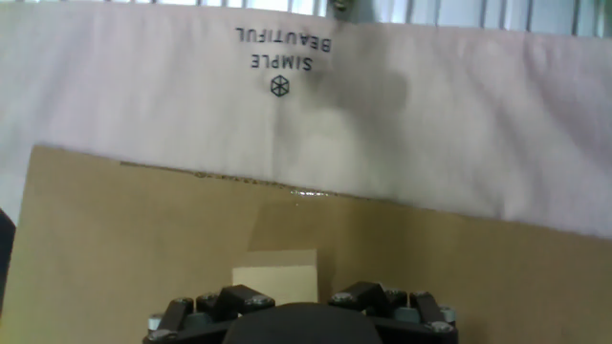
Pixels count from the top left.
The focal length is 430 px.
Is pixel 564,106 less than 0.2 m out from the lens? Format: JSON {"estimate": false}
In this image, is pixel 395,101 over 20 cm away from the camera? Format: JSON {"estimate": true}
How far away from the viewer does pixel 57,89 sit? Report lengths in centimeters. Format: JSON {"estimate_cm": 37.5}
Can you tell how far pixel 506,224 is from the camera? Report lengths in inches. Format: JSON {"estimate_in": 14.4}
